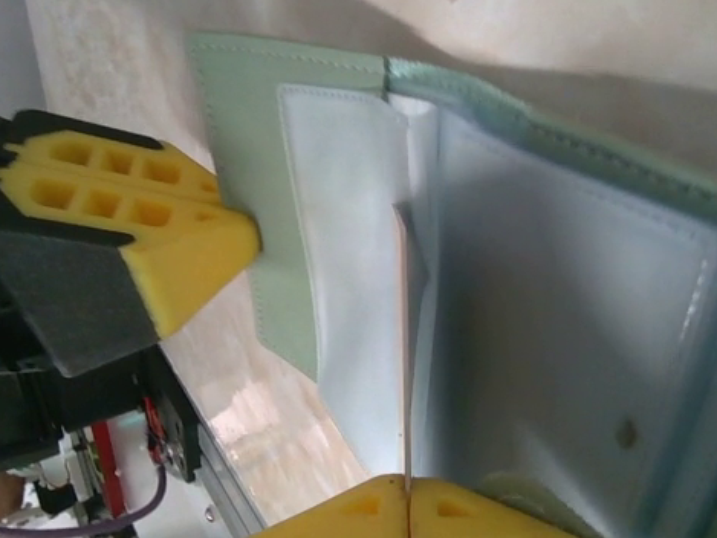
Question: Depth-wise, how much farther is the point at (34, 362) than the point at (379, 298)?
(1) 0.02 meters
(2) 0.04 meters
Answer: 2

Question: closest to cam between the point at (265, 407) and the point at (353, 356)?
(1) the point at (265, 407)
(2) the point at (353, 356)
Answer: 2

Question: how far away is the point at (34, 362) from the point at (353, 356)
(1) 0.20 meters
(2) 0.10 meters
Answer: 2

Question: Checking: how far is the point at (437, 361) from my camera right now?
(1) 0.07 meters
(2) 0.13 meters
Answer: 2

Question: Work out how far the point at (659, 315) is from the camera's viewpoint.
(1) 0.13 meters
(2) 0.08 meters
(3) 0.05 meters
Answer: 2

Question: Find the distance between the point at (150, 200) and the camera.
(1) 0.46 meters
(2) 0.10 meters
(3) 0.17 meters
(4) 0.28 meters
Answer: 3

